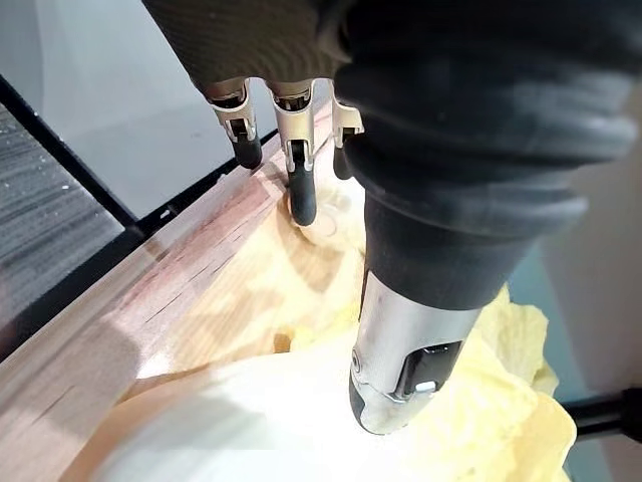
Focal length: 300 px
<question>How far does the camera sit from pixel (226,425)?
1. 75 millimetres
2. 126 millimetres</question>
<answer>2</answer>
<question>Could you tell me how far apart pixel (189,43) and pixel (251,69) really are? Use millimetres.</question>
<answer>16 millimetres</answer>
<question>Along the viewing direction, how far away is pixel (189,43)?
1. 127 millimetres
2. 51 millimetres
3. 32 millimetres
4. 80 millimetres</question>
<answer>4</answer>
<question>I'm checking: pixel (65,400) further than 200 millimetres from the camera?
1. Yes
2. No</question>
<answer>2</answer>
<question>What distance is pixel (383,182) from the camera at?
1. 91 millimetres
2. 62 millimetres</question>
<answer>2</answer>
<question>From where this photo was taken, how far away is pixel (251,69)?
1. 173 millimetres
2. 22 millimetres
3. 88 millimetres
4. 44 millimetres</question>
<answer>3</answer>
